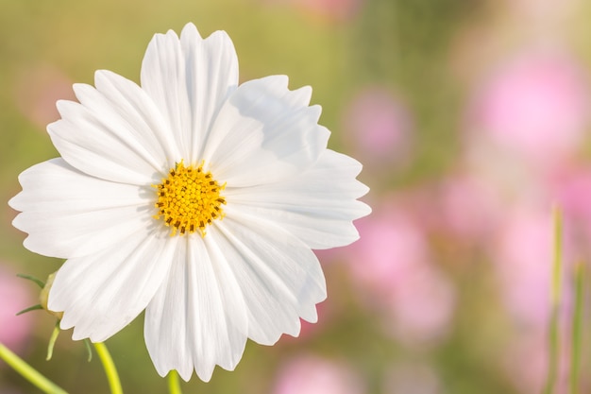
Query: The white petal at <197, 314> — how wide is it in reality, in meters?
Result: Approximately 0.020 meters
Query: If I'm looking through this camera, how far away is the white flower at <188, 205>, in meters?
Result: Approximately 0.256 meters
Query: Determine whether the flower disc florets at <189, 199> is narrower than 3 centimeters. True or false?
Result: True
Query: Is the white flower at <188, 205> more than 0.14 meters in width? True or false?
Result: False
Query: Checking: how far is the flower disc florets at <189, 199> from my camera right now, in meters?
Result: Approximately 0.258 meters
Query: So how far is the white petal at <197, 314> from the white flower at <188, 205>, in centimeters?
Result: Approximately 3.0 centimeters
